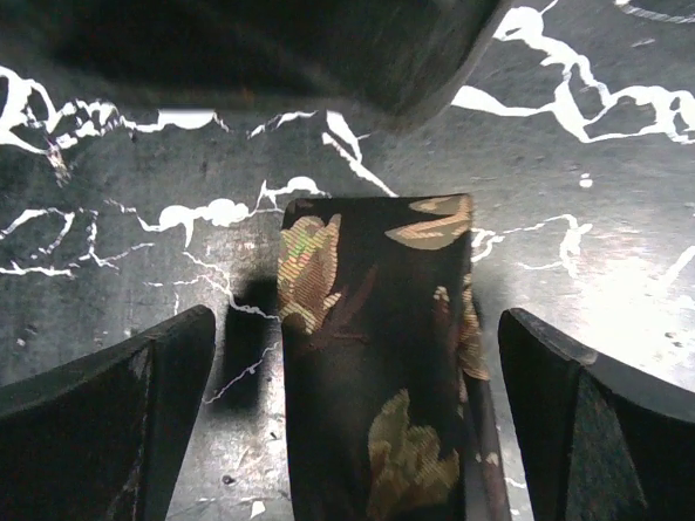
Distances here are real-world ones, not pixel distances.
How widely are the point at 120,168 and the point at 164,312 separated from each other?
4.9cm

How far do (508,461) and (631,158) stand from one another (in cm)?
10.7

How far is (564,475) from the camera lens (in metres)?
0.097

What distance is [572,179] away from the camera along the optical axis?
160 mm

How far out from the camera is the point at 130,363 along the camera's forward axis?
0.103 meters

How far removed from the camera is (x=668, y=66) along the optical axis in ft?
0.517

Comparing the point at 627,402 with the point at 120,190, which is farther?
the point at 120,190

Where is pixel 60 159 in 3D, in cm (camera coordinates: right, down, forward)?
(-9.3, -3.3, 17.0)

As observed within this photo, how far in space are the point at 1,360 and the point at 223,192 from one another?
0.300 feet

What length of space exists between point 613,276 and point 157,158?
0.153 metres

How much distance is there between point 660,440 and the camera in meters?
0.063

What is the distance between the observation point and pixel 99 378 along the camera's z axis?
0.306 feet

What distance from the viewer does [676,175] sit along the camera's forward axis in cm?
15.8

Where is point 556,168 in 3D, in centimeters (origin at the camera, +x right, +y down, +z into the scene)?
(6.8, -3.0, 16.1)

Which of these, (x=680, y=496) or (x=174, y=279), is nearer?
(x=680, y=496)

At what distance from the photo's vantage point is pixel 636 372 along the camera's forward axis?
9.1cm

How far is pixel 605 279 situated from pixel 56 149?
0.184 meters

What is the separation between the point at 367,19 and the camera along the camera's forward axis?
2.53 inches

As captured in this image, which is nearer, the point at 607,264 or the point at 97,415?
the point at 97,415

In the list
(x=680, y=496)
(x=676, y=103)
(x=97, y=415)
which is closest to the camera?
(x=680, y=496)

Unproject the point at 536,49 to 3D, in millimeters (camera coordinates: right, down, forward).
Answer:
(61, -68, 160)

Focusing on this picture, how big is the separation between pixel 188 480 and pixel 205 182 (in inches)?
3.86

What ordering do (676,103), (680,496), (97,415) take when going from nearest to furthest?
(680,496) < (97,415) < (676,103)
